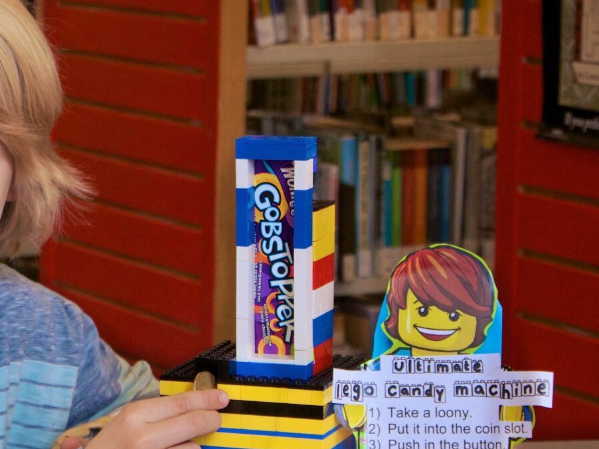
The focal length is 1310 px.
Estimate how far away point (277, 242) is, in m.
1.05
